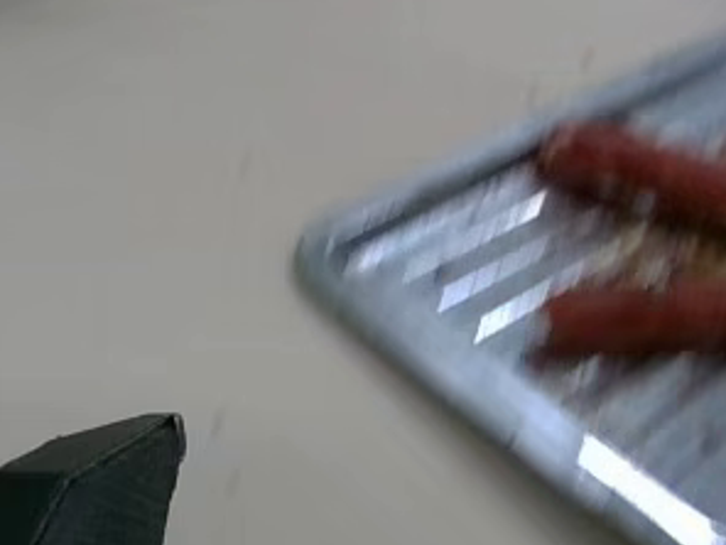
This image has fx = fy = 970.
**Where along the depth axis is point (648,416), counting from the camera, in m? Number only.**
0.233

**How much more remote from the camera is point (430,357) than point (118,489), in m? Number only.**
0.155

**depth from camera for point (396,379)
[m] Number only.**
0.235

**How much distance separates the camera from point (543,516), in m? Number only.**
0.206

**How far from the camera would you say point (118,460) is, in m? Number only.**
0.085

